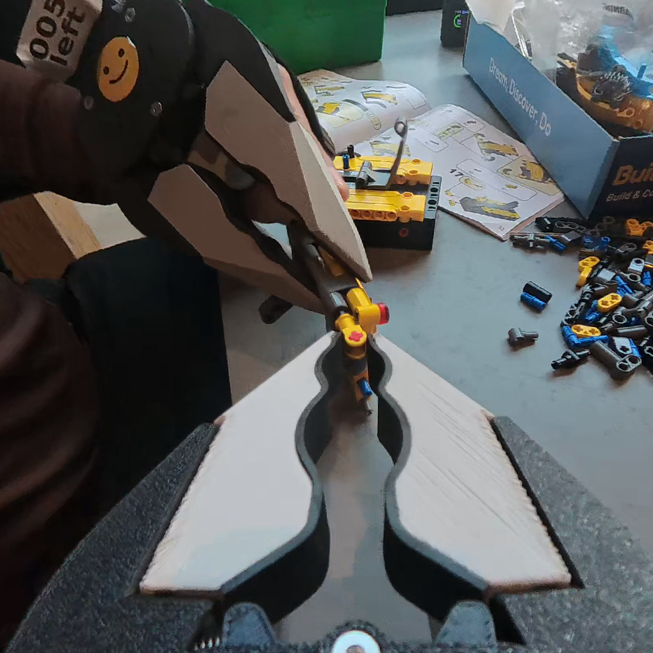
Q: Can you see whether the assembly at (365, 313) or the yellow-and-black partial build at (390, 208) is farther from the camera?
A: the yellow-and-black partial build
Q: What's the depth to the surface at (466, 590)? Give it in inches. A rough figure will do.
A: 2 inches
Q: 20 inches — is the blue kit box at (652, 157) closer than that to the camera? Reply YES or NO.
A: YES
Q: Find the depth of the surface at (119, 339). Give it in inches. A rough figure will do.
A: 16 inches
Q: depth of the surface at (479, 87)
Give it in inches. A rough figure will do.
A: 20 inches
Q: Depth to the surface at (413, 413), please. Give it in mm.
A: 95 millimeters
